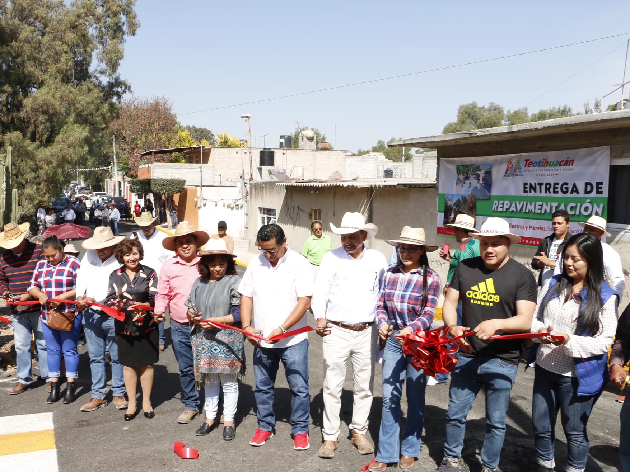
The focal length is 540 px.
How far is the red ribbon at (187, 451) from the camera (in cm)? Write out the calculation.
Opposite edges: (173, 446), (198, 458)
Actual size ≈ 23.9 cm
Size in pixels = √((198 − 173)² + (458 − 446)²) = 28 px
Distance = focal length × actual size ÷ size in pixels = 540 × 23.9 ÷ 28 = 460.9 cm
